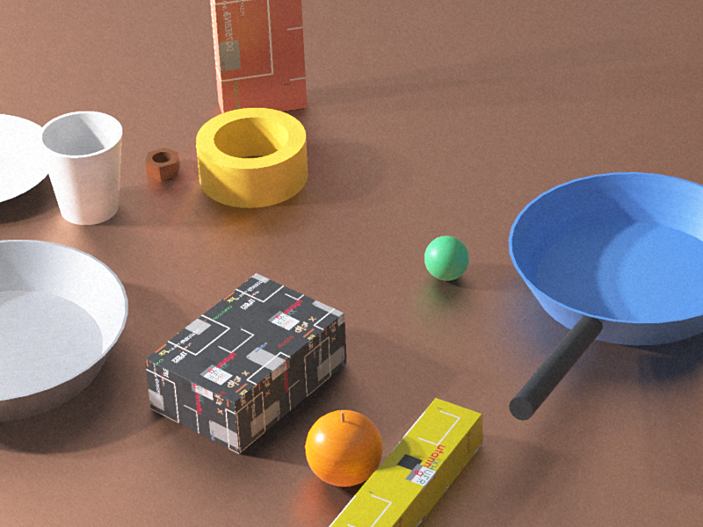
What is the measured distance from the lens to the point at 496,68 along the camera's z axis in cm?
240.8

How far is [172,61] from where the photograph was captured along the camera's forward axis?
244.1 centimetres

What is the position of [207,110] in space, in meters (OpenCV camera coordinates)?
(-0.155, -0.165, 2.360)

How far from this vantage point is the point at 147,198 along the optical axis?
2231mm

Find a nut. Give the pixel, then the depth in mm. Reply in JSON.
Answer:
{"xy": [163, 163], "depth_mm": 2250}

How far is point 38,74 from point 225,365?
638mm

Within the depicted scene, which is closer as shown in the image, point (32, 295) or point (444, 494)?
point (444, 494)

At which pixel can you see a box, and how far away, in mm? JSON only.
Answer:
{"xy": [246, 362], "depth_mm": 1921}

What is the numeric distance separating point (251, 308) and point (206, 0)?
2.193ft

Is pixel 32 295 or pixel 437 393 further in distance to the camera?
pixel 32 295

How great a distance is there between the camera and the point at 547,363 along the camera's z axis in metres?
1.901

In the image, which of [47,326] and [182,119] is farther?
[182,119]

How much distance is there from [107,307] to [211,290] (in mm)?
109

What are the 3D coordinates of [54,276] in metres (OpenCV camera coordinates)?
(-0.285, 0.012, 2.098)

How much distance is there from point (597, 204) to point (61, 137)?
0.539 metres

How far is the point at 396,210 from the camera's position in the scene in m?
2.200

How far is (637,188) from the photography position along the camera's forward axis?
2.160 meters

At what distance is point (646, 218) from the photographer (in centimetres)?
216.1

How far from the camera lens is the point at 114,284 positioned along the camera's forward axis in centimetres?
204.8
